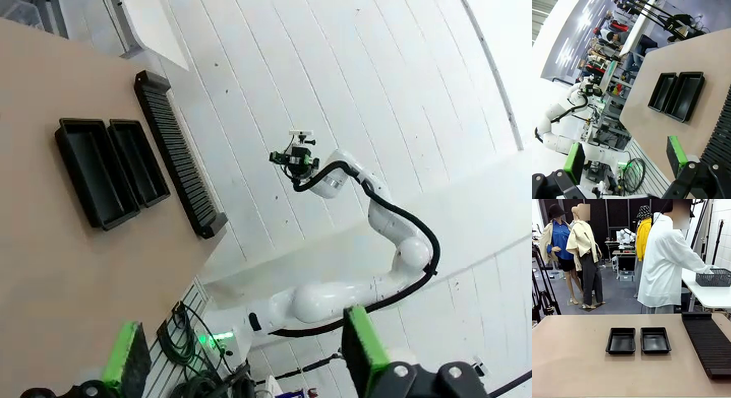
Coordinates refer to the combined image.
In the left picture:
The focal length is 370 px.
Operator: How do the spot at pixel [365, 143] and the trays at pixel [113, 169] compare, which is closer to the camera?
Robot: the trays at pixel [113, 169]
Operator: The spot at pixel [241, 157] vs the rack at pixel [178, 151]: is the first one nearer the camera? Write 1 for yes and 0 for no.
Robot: 0
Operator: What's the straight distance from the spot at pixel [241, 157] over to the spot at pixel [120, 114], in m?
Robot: 1.416 metres
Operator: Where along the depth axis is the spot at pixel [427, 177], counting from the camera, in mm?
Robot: 2107 millimetres
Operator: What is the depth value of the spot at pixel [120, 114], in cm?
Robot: 77.3 centimetres
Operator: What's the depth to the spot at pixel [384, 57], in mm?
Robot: 2030 millimetres
